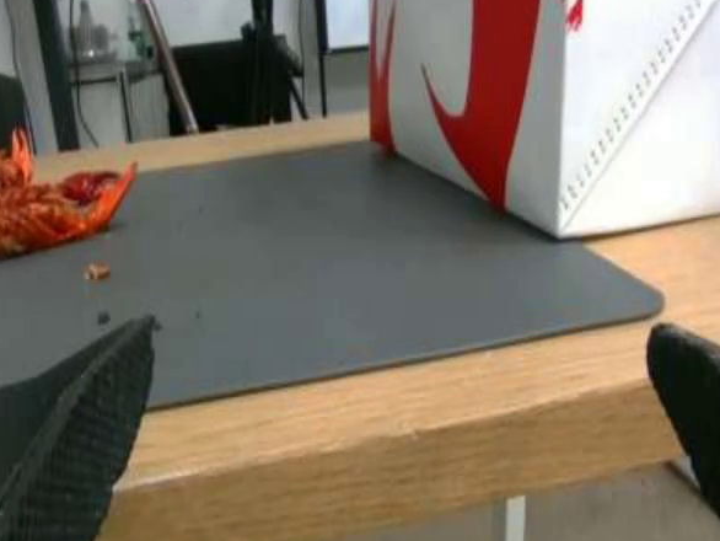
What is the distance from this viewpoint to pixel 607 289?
0.216 m

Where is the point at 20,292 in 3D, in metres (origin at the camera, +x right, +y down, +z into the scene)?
(-0.162, 0.008, 0.281)

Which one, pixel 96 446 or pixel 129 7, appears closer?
pixel 96 446

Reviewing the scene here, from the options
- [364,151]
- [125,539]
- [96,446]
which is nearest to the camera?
[96,446]

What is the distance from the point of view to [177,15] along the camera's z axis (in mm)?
2726

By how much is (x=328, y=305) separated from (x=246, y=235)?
0.355ft

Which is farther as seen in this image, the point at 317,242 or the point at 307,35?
the point at 307,35

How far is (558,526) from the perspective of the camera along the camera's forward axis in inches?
55.48

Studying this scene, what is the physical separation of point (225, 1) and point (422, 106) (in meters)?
2.613

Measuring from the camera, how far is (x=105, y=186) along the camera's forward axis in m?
0.373

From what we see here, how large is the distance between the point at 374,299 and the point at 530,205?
93mm

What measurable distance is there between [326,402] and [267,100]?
2095 millimetres

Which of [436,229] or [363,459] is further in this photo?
[436,229]

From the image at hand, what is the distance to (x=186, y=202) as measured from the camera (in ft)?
1.354

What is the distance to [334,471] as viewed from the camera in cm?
15.4

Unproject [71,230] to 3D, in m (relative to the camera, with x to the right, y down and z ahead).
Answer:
(-0.169, -0.017, 0.348)

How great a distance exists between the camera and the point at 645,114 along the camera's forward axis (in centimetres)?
26.4

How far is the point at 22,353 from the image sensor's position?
0.219 meters

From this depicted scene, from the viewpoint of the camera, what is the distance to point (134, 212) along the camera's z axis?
405mm

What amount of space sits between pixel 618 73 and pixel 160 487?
0.219m

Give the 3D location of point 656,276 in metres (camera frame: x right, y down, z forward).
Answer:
(0.112, 0.002, 0.227)

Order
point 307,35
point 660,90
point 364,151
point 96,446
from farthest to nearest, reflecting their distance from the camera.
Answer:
point 307,35 → point 364,151 → point 660,90 → point 96,446

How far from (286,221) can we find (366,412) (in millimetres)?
188
